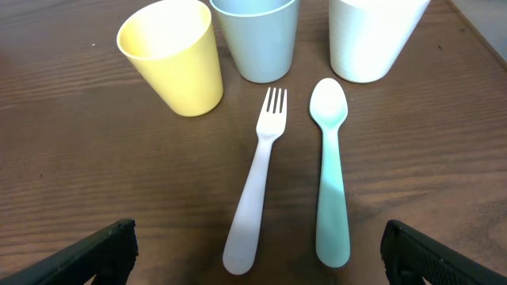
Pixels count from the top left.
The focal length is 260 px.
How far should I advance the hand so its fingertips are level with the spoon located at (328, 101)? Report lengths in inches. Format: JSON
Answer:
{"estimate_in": 6.3}
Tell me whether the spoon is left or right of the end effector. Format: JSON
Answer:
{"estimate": "right"}
